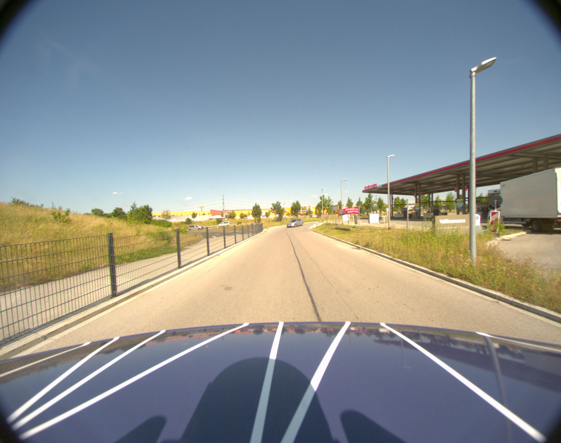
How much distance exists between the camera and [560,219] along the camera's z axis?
29.6 feet

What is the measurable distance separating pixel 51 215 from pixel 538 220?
1226 inches

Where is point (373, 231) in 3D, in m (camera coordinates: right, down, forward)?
(6.86, 0.58, 14.64)

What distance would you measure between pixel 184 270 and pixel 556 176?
16.7 metres

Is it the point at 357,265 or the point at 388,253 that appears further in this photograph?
the point at 388,253

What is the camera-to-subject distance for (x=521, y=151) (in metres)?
15.8

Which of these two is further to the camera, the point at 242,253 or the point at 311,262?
the point at 242,253

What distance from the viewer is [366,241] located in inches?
480

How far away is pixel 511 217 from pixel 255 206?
3927 centimetres

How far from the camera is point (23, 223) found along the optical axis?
1310cm

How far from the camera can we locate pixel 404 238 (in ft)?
30.0

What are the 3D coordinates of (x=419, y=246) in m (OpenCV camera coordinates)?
(5.41, 0.88, 7.74)

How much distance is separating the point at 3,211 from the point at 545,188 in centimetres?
3272

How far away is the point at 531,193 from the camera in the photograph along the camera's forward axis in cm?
1062

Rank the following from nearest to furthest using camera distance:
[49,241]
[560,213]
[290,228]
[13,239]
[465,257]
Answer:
[465,257], [560,213], [13,239], [49,241], [290,228]

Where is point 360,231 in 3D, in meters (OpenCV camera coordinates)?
(6.15, 0.61, 15.36)

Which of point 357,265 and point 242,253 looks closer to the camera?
point 357,265

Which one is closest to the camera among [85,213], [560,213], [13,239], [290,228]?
[560,213]

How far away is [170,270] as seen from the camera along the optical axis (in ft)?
24.5

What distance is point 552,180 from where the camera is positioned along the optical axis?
9303 mm

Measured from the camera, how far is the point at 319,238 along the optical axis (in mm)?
17170

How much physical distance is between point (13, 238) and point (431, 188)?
4937 cm

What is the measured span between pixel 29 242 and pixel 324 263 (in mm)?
15118
